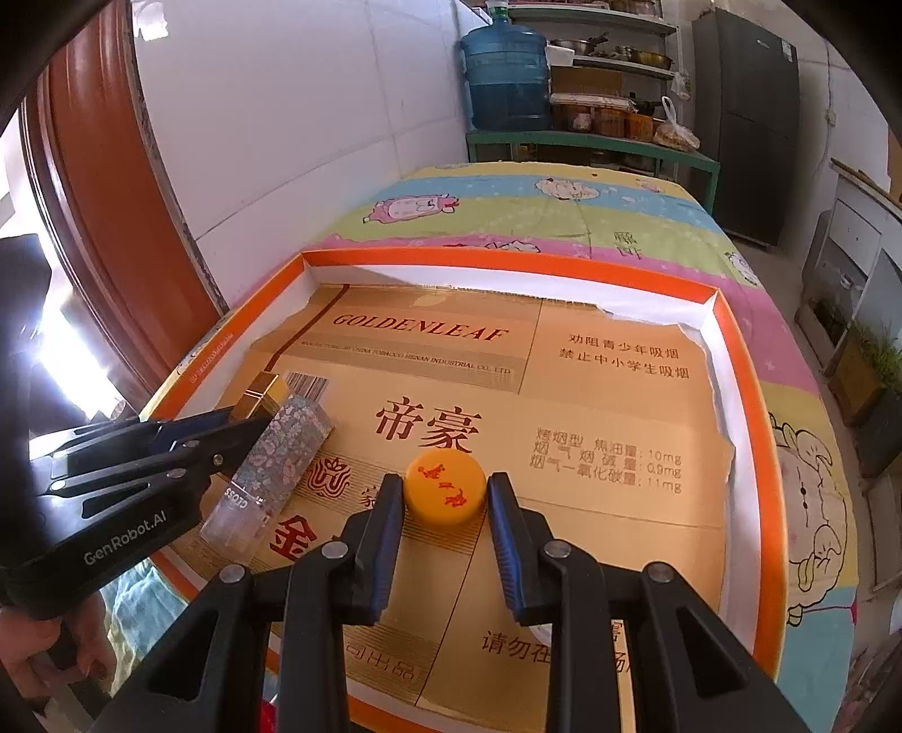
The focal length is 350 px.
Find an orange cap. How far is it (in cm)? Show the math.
Location: (445, 489)
Opposite edges: (443, 447), (448, 527)
Size in pixels = √((448 − 443)² + (527 − 447)²) = 80 px
True size ≈ 2.9 cm
Distance from the camera = focal length × true size / size in pixels = 350 × 2.9 / 80 = 12.7 cm
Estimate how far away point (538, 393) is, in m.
0.156
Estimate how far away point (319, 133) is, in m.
0.334
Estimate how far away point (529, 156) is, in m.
1.435
